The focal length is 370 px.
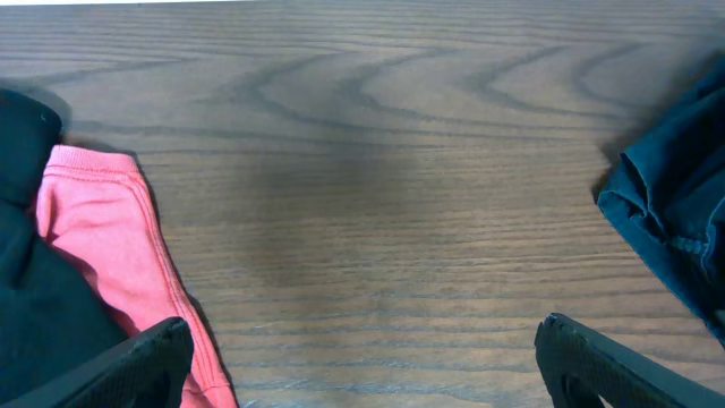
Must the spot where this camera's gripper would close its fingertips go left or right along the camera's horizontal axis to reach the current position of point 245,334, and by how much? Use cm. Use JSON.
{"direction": "left", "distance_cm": 7.8}

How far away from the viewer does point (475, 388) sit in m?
0.241

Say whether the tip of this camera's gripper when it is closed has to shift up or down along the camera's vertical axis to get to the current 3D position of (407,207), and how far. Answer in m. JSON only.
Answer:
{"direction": "up", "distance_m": 0.031}

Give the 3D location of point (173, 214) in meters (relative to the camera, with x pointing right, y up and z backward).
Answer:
(-0.138, -0.007, -0.263)

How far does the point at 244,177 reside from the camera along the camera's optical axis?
0.907 ft

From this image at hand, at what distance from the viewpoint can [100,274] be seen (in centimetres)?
23.4

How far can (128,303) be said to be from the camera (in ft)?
0.753

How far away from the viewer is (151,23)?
316 millimetres

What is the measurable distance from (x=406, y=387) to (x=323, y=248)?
0.107 meters

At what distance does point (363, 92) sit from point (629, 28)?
0.905 ft

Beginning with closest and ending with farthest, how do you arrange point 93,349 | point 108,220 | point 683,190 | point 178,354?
point 178,354 < point 93,349 < point 108,220 < point 683,190

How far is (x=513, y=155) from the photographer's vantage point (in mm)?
300

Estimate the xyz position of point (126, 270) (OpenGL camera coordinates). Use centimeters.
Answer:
(-15.5, -4.2, -23.6)

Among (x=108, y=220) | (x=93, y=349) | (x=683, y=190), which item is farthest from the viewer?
(x=683, y=190)

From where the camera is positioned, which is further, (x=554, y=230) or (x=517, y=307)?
(x=554, y=230)

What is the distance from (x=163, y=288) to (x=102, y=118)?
5.92 inches

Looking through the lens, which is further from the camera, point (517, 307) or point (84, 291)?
point (517, 307)

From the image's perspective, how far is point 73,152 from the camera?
248 mm

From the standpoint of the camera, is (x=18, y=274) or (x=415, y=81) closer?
(x=18, y=274)

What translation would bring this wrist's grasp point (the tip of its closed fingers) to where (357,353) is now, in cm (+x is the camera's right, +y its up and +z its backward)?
(-0.5, -6.4, -14.7)

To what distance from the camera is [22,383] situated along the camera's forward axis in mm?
206

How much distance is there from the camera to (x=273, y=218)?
0.879 feet

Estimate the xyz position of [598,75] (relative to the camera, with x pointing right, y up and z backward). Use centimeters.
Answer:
(21.4, 11.9, -33.5)

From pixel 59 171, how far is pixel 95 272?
0.074 meters

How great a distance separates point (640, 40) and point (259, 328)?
16.85 inches

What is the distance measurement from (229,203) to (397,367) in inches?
6.47

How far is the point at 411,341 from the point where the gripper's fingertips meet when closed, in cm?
16.6
